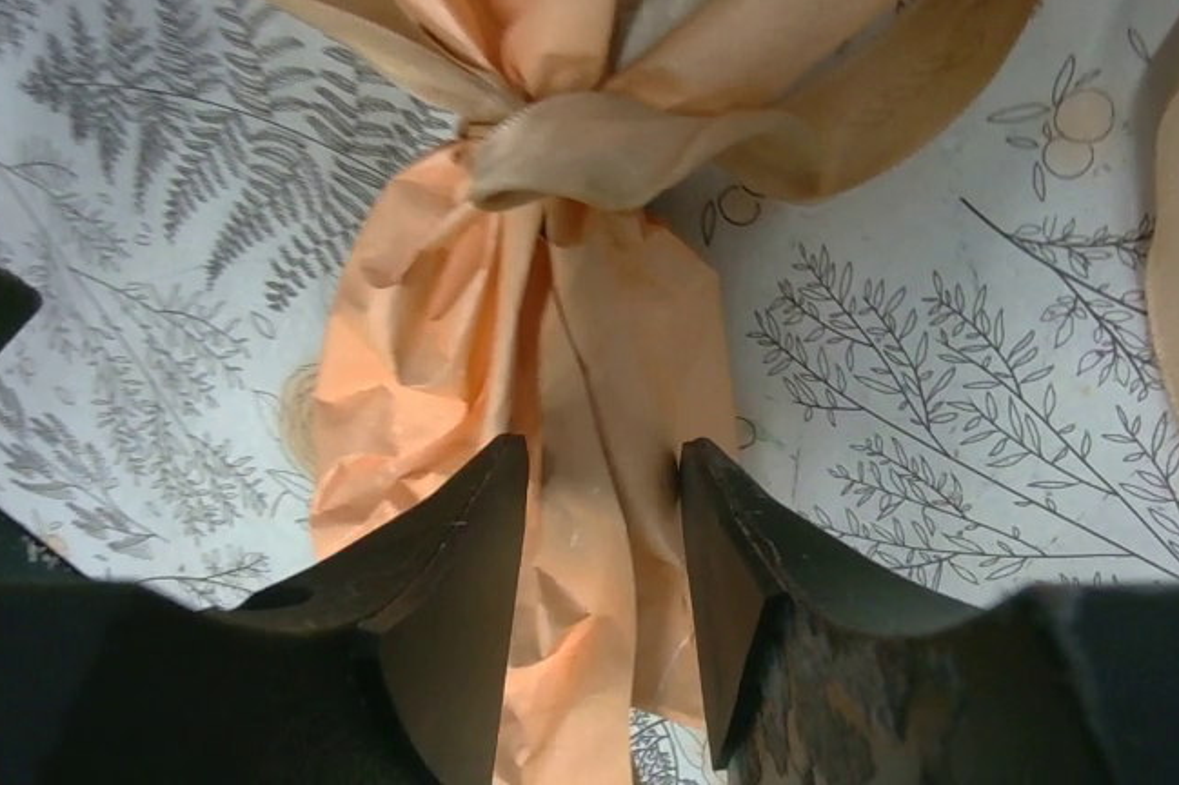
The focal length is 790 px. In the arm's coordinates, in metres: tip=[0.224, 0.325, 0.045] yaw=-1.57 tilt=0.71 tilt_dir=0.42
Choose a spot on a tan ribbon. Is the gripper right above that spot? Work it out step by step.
Tan ribbon: pixel (624, 39)
Where the gripper would land: (602, 454)
Error right in the image ≈ 0.005 m
Error up in the image ≈ 0.074 m
Image right, in the arm's axes = (cos(yaw), sin(yaw)) = (cos(-1.57), sin(-1.57)) = (0.001, -1.000)
Image up, in the arm's axes = (-sin(yaw), cos(yaw)) = (1.000, 0.001)
Move = error right × image right + error up × image up = 0.005 × (0.001, -1.000) + 0.074 × (1.000, 0.001) = (0.074, -0.005) m
Target = tip + move = (0.224, 0.325) + (0.074, -0.005) = (0.298, 0.320) m
Distance to move = √(0.074² + (-0.005)²) = 0.074 m
Lined up (within 0.02 m)? 0.074 ≥ 0.02, so no
